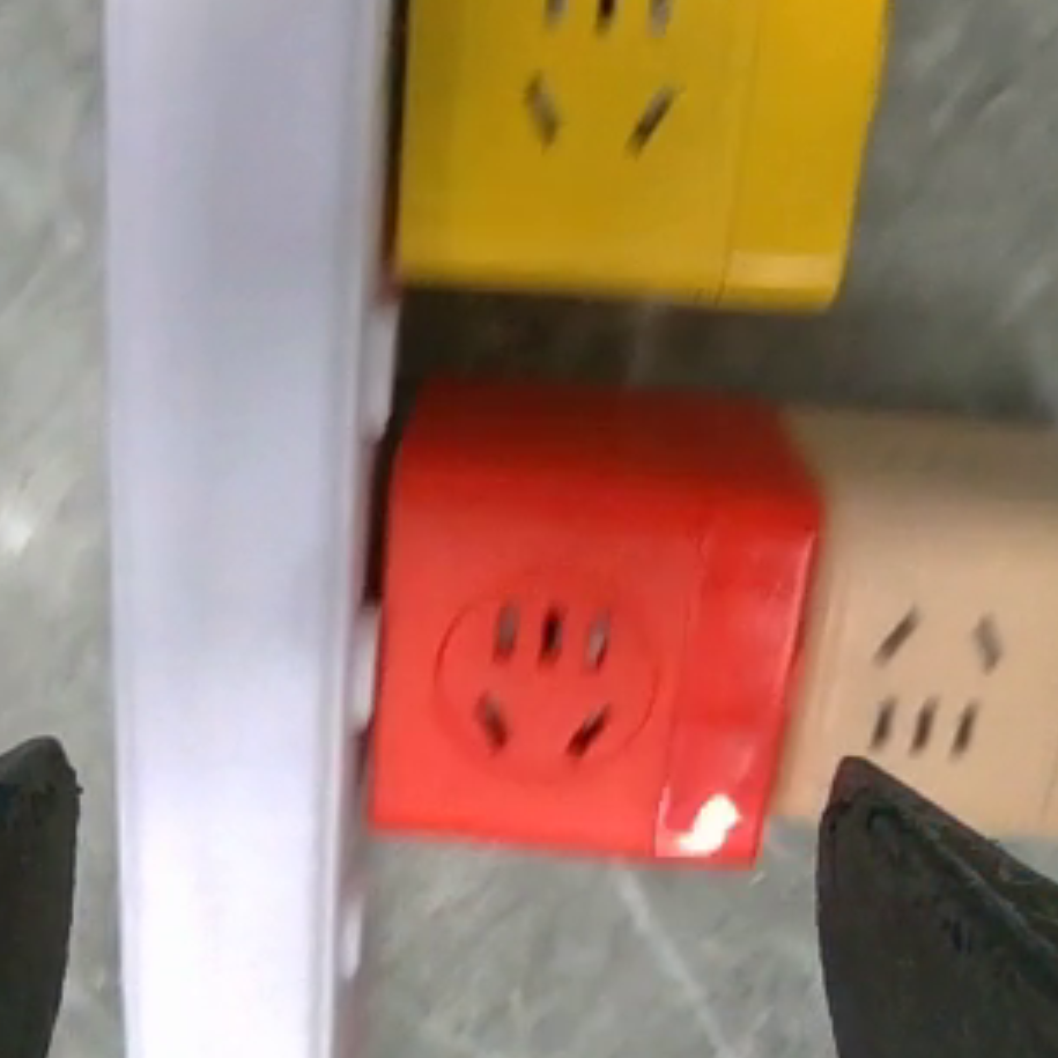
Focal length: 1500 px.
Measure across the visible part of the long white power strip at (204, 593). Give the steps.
True span ≈ 3.0 cm
Opposite edges: (112, 593), (359, 593)
Span in pixels = 359 - 112 = 247 px
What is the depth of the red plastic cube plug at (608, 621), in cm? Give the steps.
True span ≈ 5.9 cm
Opposite edges: (382, 602), (801, 638)
Span in pixels = √((801 - 382)² + (638 - 602)²) = 421 px
Distance from the camera = focal length × true span / span in pixels = 1500 × 5.9 / 421 = 21.0 cm
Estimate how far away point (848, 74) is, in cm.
18.6
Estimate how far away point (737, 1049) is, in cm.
31.8
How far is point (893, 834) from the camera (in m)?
0.121
